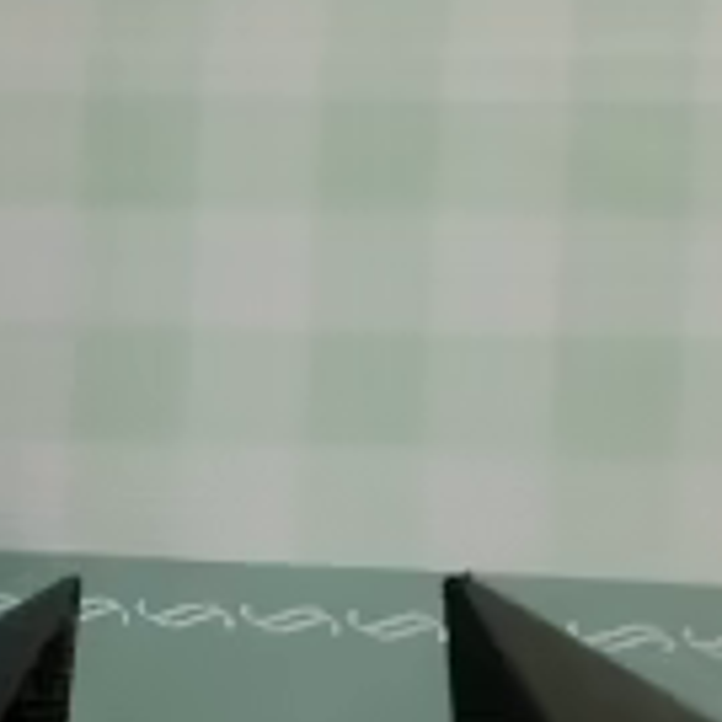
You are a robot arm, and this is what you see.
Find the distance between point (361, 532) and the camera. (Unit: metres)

0.401 m

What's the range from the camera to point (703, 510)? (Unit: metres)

0.396 m

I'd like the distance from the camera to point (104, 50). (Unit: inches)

16.1 in

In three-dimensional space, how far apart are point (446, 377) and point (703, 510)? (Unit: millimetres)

90 mm

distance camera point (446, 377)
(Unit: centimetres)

40.0 cm

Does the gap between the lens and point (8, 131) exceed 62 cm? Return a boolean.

false

